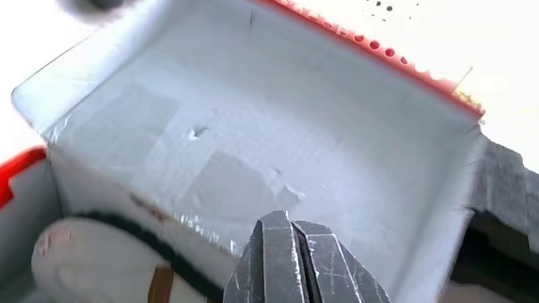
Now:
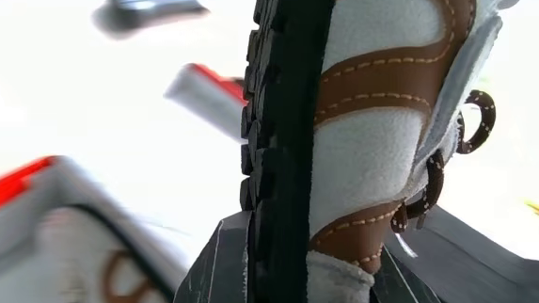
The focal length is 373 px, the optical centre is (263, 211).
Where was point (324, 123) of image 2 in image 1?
moved
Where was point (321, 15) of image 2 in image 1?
moved
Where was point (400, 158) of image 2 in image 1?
moved
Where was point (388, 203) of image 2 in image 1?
moved
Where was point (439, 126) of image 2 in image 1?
moved
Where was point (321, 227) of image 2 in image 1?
moved
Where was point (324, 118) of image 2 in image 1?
moved
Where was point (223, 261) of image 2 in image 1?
on the gripper
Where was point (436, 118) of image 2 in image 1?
moved
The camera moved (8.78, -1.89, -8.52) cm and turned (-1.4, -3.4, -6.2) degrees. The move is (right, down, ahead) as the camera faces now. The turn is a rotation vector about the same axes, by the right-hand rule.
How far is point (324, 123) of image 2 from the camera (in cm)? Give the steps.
Same point in image 1: it moved, so can't triangulate
Depth by eye ≈ 6.6 cm
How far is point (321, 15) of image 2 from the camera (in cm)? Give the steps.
Same point in image 1: it moved, so can't triangulate
Depth by eye ≈ 6.8 cm
